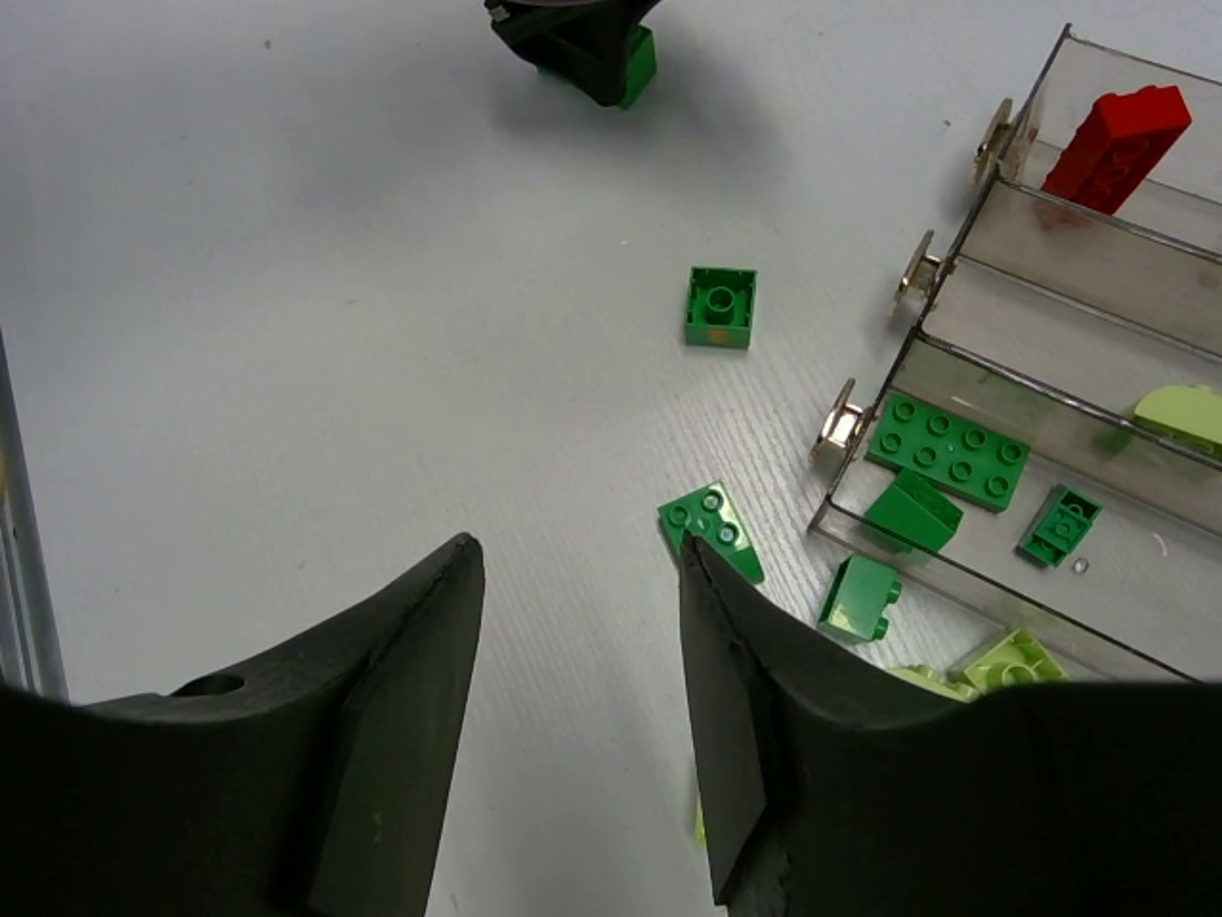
> How far back from the lens is the square dark green lego at pixel x=718, y=295 in inches? Tell me briefly.
The square dark green lego at pixel x=718, y=295 sits about 14.2 in away.
> How far back from the lens is the red lego at pixel x=1131, y=132 in inches? Tell me briefly.
The red lego at pixel x=1131, y=132 sits about 11.9 in away.
> Could a parallel gripper set to 0.7 in close around the square dark green lego at pixel x=718, y=295? (Y/N)
N.
> Kindly provide the distance between the red lego at pixel x=1131, y=132 and the square dark green lego at pixel x=718, y=295. Answer in inches. Tell me briefly.
It's about 7.1 in.
